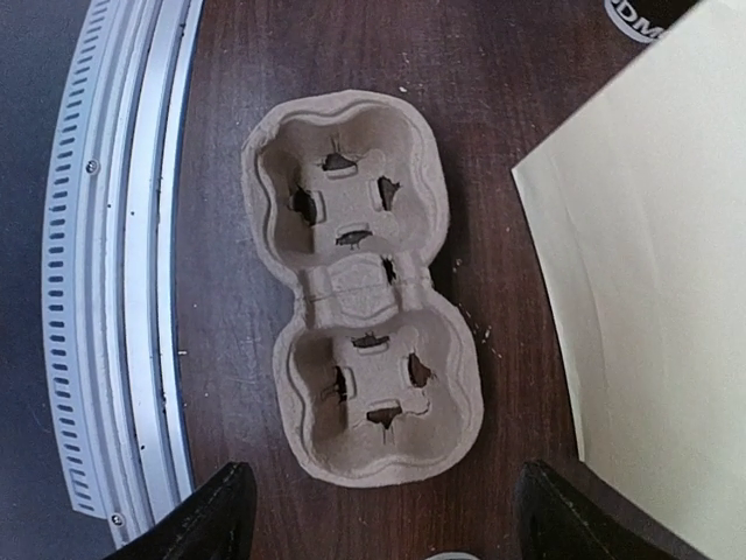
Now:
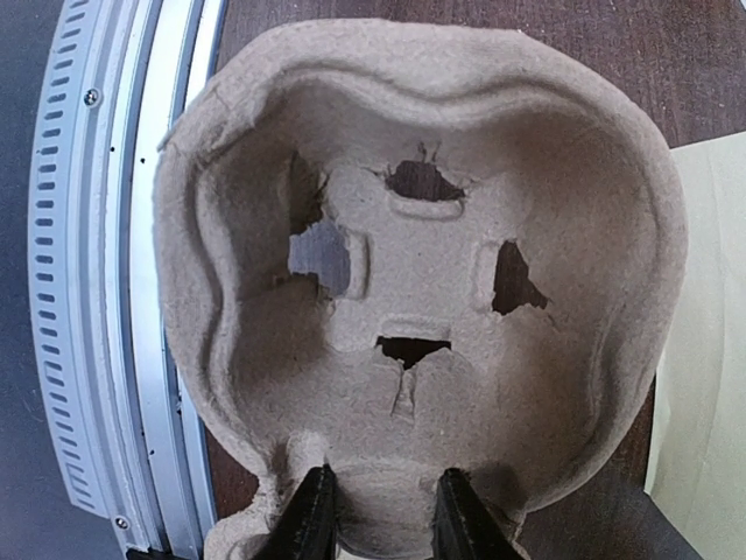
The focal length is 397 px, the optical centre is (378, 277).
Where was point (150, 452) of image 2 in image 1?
[141, 447]
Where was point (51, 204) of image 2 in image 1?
[62, 250]
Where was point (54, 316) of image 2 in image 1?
[63, 339]
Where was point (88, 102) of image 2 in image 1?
[89, 170]
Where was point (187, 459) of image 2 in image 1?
[171, 450]
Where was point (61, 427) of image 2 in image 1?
[66, 435]
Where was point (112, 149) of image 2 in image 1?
[109, 206]
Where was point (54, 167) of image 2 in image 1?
[63, 221]
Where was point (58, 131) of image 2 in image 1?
[66, 193]
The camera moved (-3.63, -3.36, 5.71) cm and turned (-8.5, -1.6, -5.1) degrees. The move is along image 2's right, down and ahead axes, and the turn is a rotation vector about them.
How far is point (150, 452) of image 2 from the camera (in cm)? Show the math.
In image 1: (141, 447)
Lens distortion: too large to triangulate
Estimated depth: about 19.6 cm
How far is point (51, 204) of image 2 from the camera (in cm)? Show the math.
In image 1: (62, 250)
Lens distortion: too large to triangulate
Estimated depth: about 17.6 cm
